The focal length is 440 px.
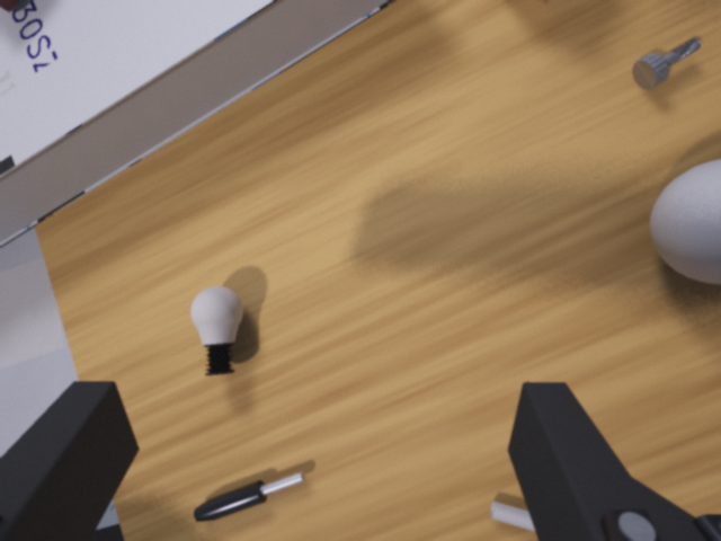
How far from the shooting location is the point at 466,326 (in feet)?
0.551

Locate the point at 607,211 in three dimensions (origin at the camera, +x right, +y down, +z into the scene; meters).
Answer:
(0.094, -0.022, 0.165)

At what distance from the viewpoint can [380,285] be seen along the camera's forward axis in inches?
6.92

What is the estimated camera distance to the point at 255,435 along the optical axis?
17.6cm

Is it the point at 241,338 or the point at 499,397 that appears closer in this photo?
the point at 499,397

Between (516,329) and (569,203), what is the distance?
0.053 meters

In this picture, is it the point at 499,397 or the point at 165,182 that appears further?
the point at 165,182

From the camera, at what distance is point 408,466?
0.165 meters

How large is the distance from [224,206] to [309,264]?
1.87 inches

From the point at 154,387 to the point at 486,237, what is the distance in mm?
152

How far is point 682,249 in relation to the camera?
0.441 ft

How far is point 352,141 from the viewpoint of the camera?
186 mm

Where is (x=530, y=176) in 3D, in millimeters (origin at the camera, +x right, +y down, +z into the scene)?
(67, -37, 171)

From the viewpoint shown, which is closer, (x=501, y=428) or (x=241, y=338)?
(x=501, y=428)

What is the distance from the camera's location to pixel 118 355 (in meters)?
0.192

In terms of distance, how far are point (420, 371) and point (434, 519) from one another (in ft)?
0.175

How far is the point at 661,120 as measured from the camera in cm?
16.6
